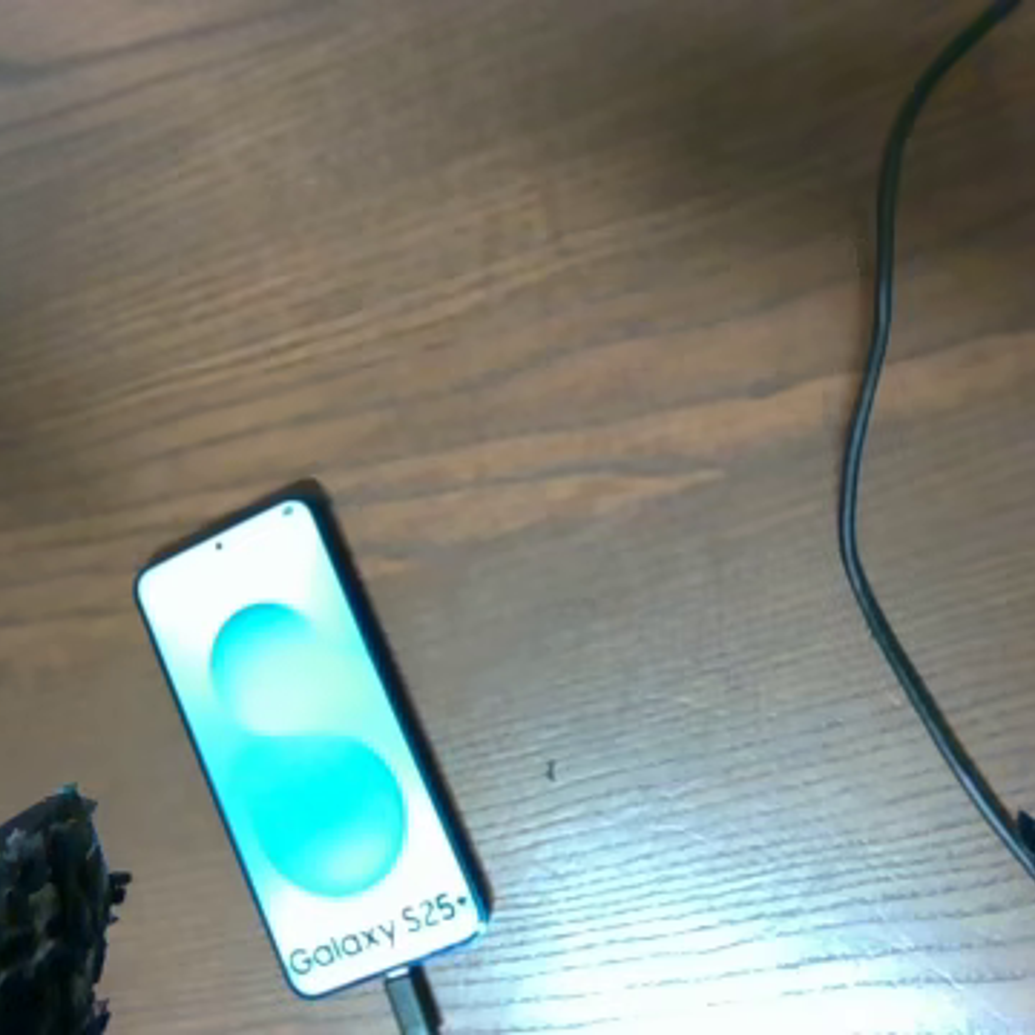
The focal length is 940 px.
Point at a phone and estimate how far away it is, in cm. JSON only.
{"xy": [268, 642], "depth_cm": 31.5}
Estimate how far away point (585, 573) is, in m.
0.303
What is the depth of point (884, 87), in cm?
29.0
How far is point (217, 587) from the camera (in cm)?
32.0
